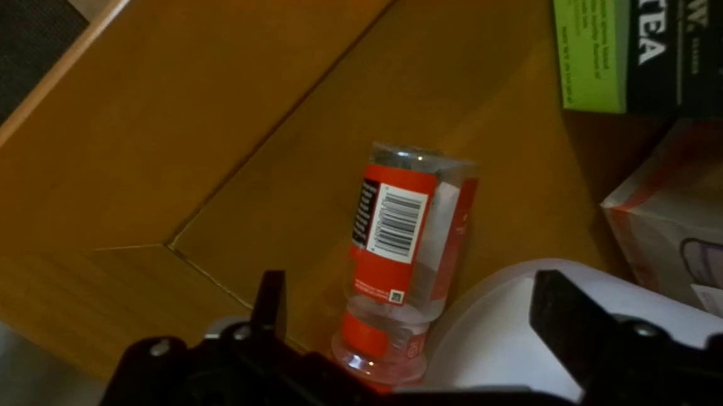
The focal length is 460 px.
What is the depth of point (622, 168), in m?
0.277
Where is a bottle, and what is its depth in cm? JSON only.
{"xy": [420, 183], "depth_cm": 19.7}
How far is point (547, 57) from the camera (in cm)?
24.6
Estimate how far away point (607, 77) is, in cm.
21.5
